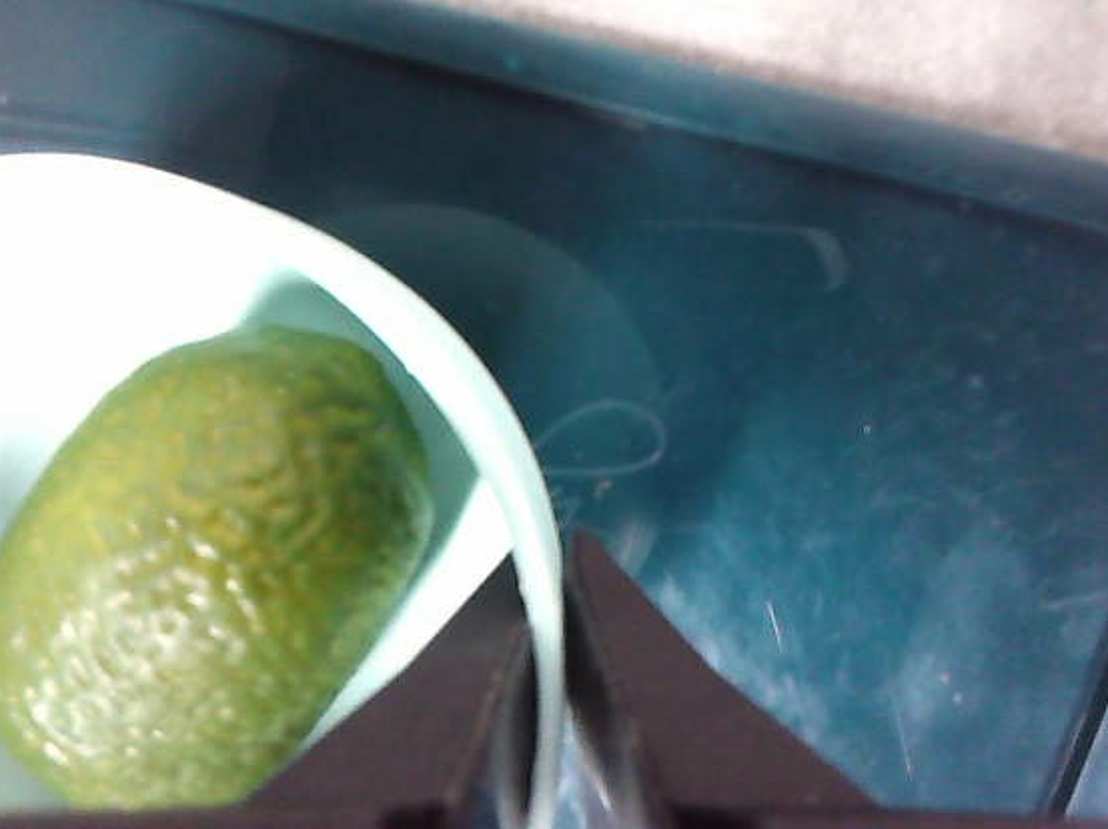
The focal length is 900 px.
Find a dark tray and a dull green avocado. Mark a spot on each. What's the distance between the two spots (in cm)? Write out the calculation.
Dark tray: pixel (856, 369), depth: about 14.3 cm
Dull green avocado: pixel (195, 569), depth: about 10.9 cm
Offset across the image: about 9.4 cm
Depth offset = 14.3 - 10.9 = 3.4 cm
Straight-line distance = sqrt(offset across the image^2 + depth offset^2) = sqrt(9.4^2 + 3.4^2) = 10.0 cm
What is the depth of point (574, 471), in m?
0.153
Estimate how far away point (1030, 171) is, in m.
0.132
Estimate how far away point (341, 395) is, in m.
0.124
